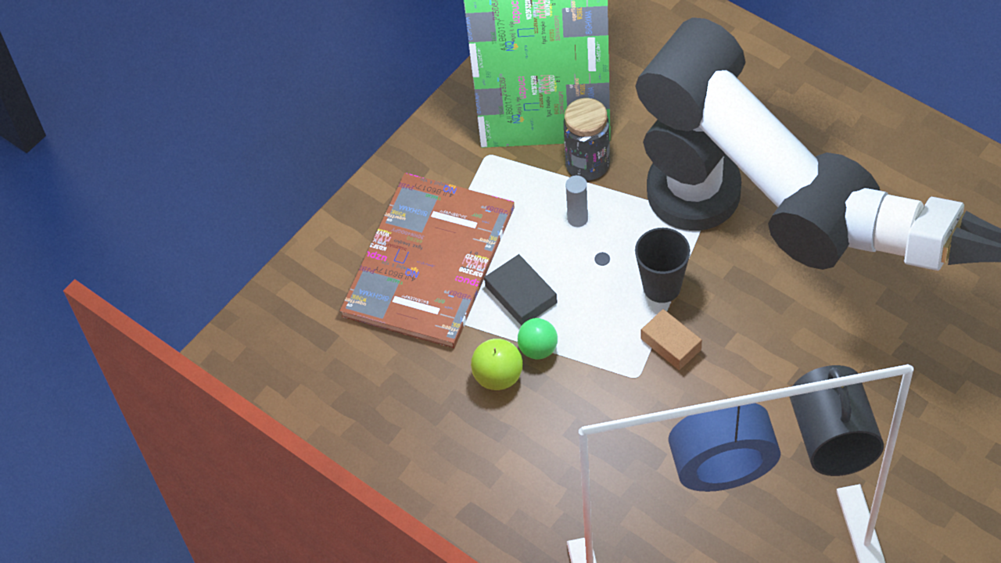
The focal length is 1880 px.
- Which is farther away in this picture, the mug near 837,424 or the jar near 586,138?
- the jar
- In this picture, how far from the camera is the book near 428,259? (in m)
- 2.56 metres
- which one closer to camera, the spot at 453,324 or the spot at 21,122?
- the spot at 453,324
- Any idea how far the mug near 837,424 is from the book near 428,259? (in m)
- 0.77 metres
